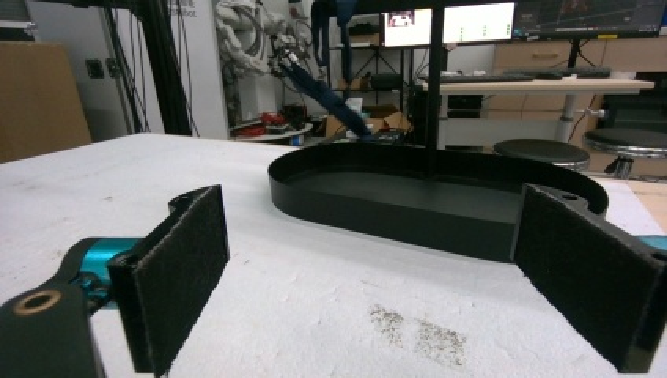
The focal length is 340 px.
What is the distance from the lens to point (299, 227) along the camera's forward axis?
28.6cm

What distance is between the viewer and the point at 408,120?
2606 millimetres

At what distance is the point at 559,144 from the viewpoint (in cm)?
127.7

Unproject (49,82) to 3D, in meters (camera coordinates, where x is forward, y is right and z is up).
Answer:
(1.576, -1.316, 0.491)

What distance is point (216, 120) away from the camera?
2.329 m

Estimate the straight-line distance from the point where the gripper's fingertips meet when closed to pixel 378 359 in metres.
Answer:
0.088

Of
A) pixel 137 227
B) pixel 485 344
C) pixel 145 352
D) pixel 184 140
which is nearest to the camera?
pixel 145 352

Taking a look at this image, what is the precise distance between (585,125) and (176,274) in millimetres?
2480

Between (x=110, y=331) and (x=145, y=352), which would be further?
(x=110, y=331)

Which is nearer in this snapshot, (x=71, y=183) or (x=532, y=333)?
(x=532, y=333)

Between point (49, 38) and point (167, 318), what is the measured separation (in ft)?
8.566

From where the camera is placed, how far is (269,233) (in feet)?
0.915

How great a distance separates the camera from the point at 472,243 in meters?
0.230

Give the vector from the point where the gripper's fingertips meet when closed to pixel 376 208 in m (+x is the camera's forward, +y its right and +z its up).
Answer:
(0.144, 0.024, -0.008)

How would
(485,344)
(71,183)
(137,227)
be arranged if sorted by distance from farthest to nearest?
(71,183)
(137,227)
(485,344)

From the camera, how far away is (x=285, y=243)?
0.264 m

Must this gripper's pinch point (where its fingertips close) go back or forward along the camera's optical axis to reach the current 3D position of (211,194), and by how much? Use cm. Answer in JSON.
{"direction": "back", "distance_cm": 1.8}

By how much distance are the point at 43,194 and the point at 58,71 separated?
5.448 feet

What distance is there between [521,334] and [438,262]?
2.75 inches

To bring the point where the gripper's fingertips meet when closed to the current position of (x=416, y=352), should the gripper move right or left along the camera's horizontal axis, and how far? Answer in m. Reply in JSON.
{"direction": "right", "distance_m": 0.031}

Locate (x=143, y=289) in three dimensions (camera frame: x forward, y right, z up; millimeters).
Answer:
(61, -34, -18)

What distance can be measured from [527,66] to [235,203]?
7.711 ft

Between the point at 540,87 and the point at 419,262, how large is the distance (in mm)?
1309

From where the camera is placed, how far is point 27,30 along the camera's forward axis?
1.860 metres

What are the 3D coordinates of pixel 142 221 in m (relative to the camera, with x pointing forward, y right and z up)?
(0.309, -0.173, -0.030)

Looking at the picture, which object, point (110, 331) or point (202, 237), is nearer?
point (202, 237)

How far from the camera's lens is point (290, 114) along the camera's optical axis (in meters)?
3.057
